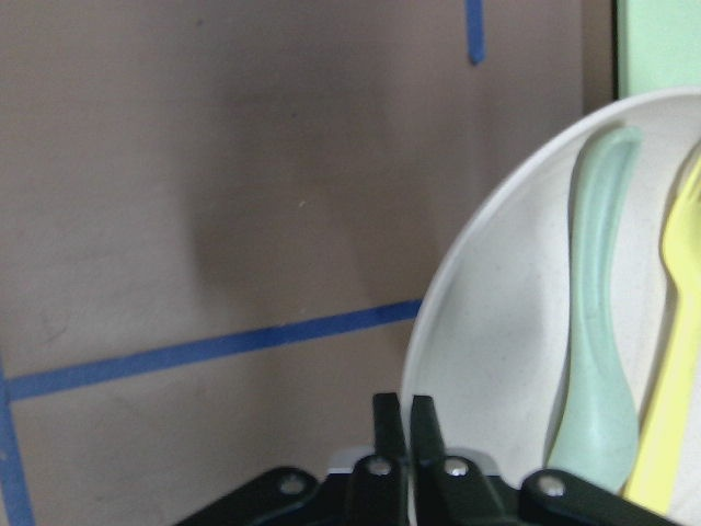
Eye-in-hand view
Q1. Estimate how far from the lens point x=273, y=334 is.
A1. 250 mm

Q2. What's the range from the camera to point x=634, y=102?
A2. 159 mm

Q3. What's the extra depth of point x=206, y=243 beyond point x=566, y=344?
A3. 52 mm

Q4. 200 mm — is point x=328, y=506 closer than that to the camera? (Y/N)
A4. Y

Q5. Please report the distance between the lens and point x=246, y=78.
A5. 235 mm

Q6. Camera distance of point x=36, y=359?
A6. 219 mm

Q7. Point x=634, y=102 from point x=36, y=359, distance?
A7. 252 mm

